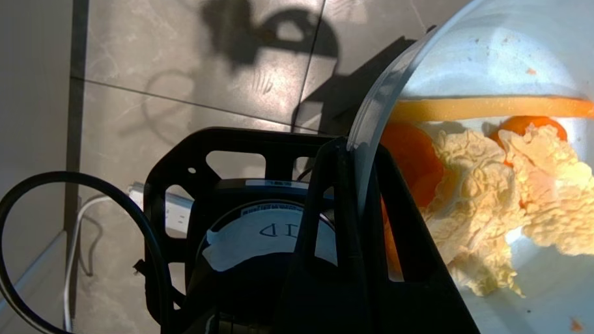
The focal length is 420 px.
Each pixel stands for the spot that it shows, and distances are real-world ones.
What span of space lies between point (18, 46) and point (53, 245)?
1.132 ft

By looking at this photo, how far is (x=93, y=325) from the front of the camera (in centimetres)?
94.9

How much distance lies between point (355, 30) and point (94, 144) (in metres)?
0.516

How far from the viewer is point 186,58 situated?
29.31 inches

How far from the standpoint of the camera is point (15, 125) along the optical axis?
528mm

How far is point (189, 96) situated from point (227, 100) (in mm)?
68

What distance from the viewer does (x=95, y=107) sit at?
76.5 cm

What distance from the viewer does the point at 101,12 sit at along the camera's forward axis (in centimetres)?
71.1

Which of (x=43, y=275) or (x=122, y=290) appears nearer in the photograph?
(x=43, y=275)

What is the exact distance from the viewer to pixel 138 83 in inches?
29.73

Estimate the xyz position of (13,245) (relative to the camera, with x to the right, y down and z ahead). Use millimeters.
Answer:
(-386, 107, 584)

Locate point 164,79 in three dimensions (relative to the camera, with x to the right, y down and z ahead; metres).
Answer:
(-0.233, -0.153, 0.755)

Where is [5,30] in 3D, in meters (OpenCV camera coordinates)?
(-0.318, -0.149, 0.472)

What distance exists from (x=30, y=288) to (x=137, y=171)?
0.854 ft

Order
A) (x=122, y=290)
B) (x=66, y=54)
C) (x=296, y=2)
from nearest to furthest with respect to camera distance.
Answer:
(x=66, y=54)
(x=296, y=2)
(x=122, y=290)

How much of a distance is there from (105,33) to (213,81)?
19.1cm

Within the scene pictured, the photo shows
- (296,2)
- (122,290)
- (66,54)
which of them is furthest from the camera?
(122,290)

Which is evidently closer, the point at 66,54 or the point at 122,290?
the point at 66,54

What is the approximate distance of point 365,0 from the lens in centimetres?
72.4

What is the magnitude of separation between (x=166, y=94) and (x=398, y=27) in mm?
429

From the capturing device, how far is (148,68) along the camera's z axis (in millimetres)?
747

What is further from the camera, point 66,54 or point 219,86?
point 219,86

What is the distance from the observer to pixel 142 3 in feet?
2.327
